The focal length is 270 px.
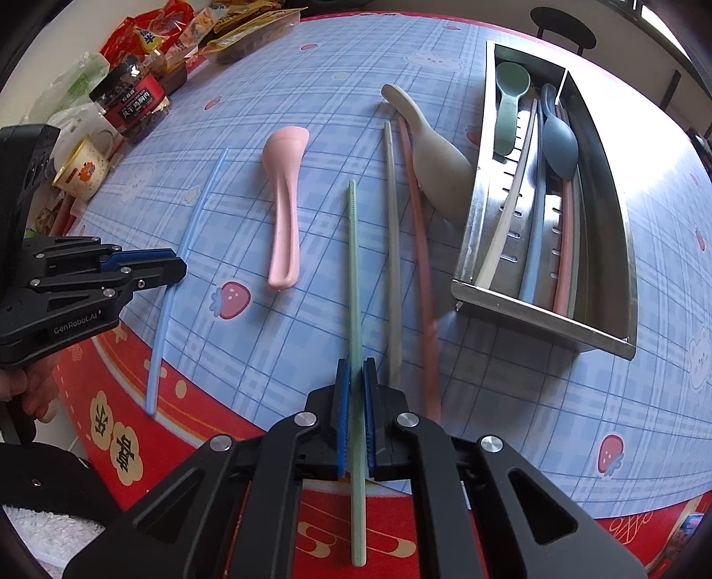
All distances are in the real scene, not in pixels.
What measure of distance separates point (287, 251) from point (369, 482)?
0.13m

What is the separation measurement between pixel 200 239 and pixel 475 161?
0.20 metres

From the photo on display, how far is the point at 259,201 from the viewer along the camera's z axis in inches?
6.89

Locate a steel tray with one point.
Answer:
(471, 232)

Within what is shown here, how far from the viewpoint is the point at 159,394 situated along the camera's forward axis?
146 millimetres

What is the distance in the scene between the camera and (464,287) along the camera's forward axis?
9.3 cm

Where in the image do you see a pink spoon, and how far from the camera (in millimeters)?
(285,200), 162 millimeters

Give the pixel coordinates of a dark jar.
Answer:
(131,100)

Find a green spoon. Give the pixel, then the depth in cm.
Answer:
(510,98), 15.0 cm

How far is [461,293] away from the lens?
0.306ft

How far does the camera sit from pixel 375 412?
8.4cm

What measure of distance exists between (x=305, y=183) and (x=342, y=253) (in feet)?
0.20

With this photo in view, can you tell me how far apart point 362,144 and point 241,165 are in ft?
0.33

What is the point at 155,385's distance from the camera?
0.15 m

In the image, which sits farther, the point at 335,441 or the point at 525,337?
the point at 525,337

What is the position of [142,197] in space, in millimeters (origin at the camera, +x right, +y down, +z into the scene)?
(-230, -106, 217)

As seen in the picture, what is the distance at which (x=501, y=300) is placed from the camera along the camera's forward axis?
89 millimetres

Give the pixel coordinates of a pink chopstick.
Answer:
(418, 245)

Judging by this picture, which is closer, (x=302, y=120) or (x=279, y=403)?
(x=279, y=403)

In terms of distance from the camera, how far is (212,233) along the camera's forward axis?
17.5 cm

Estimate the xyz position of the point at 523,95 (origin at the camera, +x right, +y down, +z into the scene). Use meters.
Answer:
(0.152, -0.180, 0.160)

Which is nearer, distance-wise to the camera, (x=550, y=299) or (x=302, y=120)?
(x=550, y=299)

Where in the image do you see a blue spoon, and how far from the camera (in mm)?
[560, 142], 126 mm
